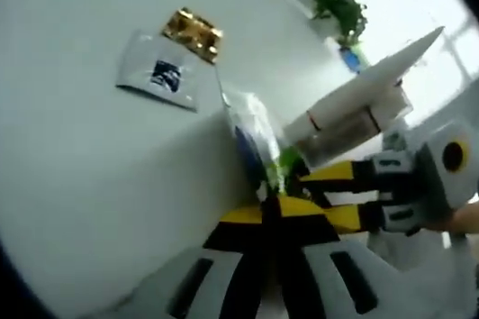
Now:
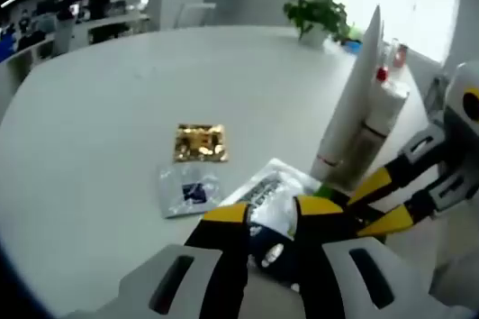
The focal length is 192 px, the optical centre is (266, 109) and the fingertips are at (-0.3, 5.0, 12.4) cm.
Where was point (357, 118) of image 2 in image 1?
[363, 103]
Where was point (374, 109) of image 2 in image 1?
[381, 104]
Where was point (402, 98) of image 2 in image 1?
[409, 110]
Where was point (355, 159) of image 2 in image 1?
[340, 136]
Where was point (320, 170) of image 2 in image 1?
[299, 129]
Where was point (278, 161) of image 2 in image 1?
[258, 99]
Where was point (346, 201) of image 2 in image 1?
[307, 174]
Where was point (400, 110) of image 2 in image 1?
[401, 117]
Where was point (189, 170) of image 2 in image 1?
[172, 51]
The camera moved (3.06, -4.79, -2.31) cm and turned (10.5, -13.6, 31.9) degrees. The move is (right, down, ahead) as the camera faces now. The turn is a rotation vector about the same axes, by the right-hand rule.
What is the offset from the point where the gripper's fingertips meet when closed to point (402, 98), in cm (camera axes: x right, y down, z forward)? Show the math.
In image 1: (409, 110)
Lens distortion: too large to triangulate
Depth by eye ~ 13.8 cm
Right of the camera ~ 12.0 cm
Down from the camera ~ -0.9 cm
From the fingertips = (right, down, depth) - fingertips = (12.0, -0.9, 13.8) - (-0.3, 5.0, 12.4) = (12.3, -5.9, 1.4) cm
Would closing now pinch that exact spot? no
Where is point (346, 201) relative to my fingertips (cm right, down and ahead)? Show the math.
In image 1: (307, 174)
Lens distortion: too large to triangulate
Depth by eye ~ 17.5 cm
Right of the camera ~ 8.6 cm
Down from the camera ~ 9.9 cm
From the fingertips = (right, down, depth) - fingertips = (8.6, 9.9, 17.5) - (-0.3, 5.0, 12.4) = (8.9, 4.9, 5.1) cm
Would closing now pinch that exact spot? no
